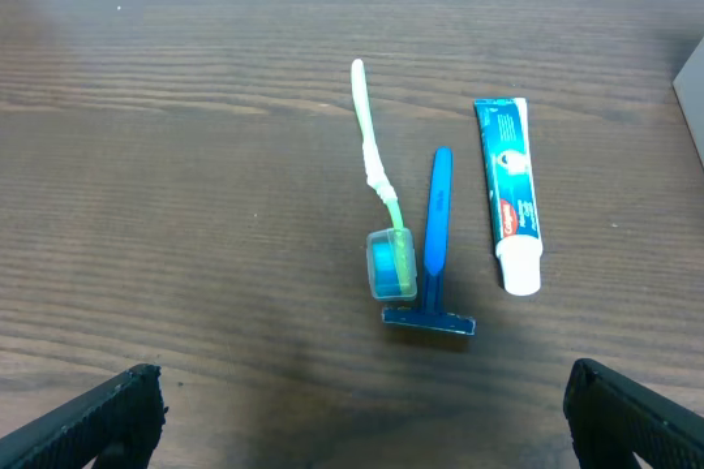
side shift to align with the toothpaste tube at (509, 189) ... Right: 0.08 m
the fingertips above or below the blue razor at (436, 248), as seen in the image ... Below
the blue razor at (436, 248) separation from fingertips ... 0.13 m
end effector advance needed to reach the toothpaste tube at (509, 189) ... 0.14 m
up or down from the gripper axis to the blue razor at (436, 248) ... Down
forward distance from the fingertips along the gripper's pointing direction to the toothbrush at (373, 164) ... 0.18 m
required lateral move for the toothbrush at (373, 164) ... Right
